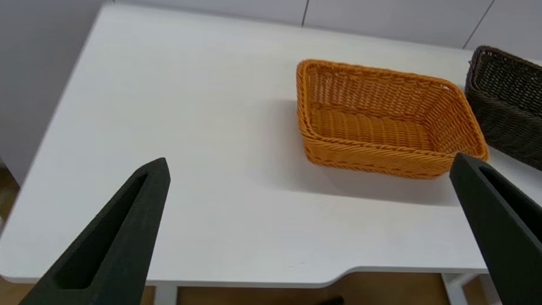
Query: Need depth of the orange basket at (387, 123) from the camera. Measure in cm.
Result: Roughly 68.6 centimeters.
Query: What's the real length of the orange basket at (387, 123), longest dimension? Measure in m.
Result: Probably 0.288 meters.
